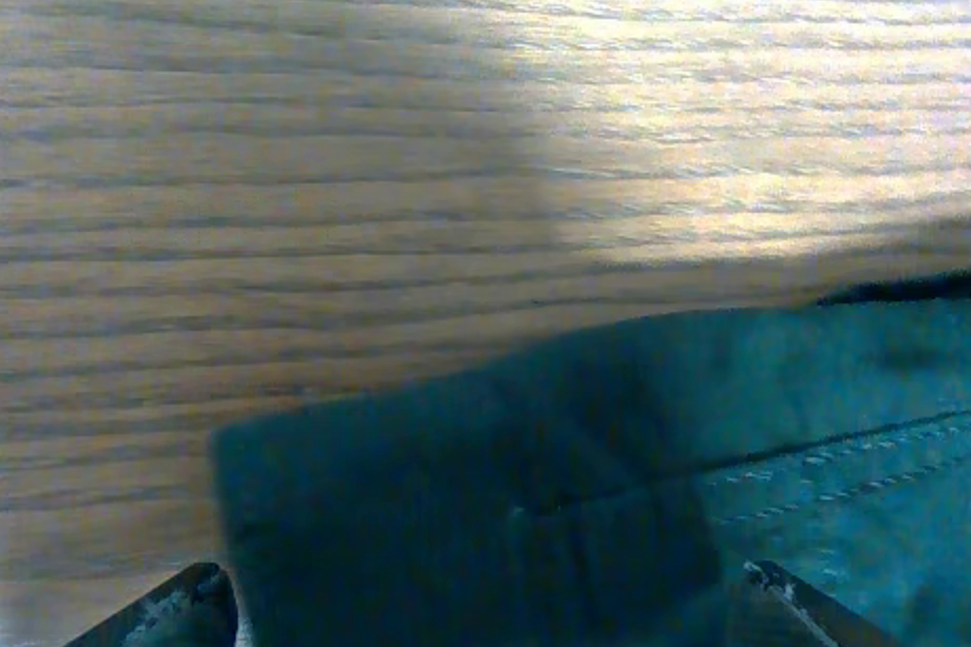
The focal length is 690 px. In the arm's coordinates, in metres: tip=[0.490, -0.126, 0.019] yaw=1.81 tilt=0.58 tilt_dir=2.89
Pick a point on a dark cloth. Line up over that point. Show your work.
Dark cloth: at (496, 523)
Going straight down, the gripper lands at: (448, 568)
Error right in the image ≈ 0.008 m
Error up in the image ≈ 0.006 m
Image right, in the arm's axes = (cos(yaw), sin(yaw)) = (cos(1.81), sin(1.81)) = (-0.237, 0.972)
Image up, in the arm's axes = (-sin(yaw), cos(yaw)) = (-0.972, -0.237)
Move = error right × image right + error up × image up = 0.008 × (-0.237, 0.972) + 0.006 × (-0.972, -0.237) = (-0.008, 0.006) m
Target = tip + move = (0.490, -0.126) + (-0.008, 0.006) = (0.482, -0.120) m
Distance to move = √((-0.008)² + 0.006²) = 0.010 m
Lined up before moving (within 0.02 m)? 0.010 < 0.02, so yes
